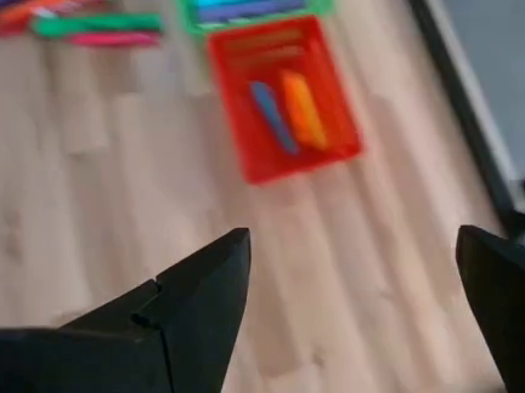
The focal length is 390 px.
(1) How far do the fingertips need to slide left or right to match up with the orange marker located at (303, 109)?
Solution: Estimate: 30 mm left.
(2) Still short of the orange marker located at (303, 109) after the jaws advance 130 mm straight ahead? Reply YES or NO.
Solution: YES
